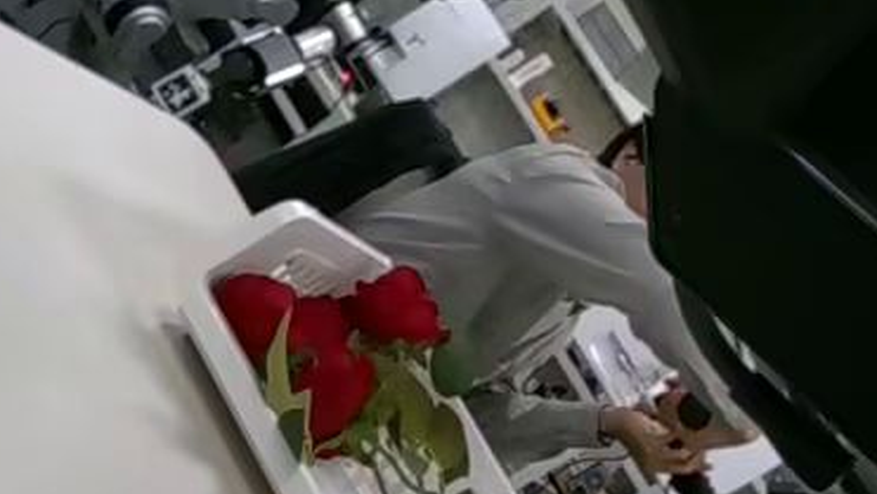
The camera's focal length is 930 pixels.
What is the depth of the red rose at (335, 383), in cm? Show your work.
Actual size ≈ 5.6 cm
Endpoints: (324, 350), (349, 421)
Size in pixels = √((349 - 324)² + (421 - 350)²) = 75 px
Distance from the camera = focal length · actual size / size in pixels = 930 · 5.6 / 75 = 69.4 cm
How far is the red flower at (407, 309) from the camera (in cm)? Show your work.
Actual size ≈ 6.8 cm
Endpoints: (359, 328), (434, 299)
Size in pixels = √((434 - 359)² + (328 - 299)²) = 80 px
Distance from the camera = focal length · actual size / size in pixels = 930 · 6.8 / 80 = 79.0 cm
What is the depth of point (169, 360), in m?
0.604
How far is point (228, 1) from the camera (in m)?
2.051
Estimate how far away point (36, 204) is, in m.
0.555
